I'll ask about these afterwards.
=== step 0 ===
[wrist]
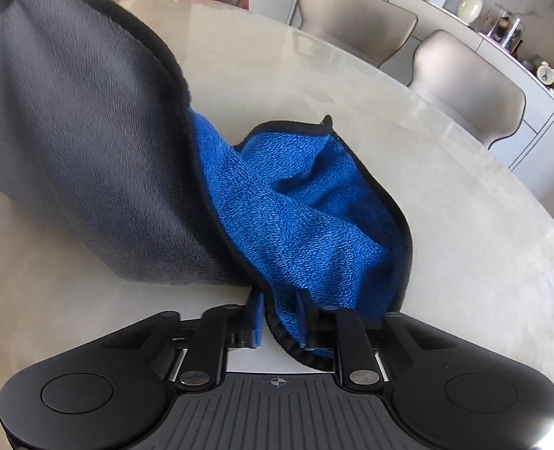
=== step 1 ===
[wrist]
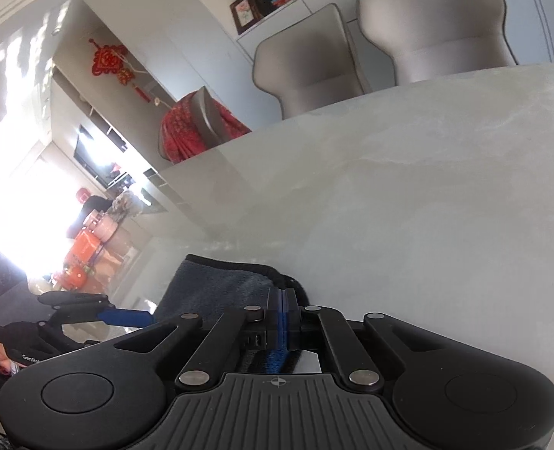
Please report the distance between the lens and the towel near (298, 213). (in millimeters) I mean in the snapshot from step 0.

approximately 173 millimeters

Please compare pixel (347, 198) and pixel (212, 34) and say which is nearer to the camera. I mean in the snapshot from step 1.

pixel (347, 198)

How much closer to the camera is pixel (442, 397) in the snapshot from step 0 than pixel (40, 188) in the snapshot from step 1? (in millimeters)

3672 millimeters

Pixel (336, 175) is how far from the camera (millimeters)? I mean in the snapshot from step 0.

approximately 215 millimeters

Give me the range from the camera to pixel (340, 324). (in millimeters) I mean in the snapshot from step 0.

approximately 85 millimeters

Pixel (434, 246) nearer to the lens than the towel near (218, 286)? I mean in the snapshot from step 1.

yes

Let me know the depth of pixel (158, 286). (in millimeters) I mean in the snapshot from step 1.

approximately 376 millimeters

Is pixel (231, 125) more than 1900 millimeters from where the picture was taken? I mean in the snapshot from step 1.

no

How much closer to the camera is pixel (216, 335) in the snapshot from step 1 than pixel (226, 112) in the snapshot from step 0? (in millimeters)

192 millimeters

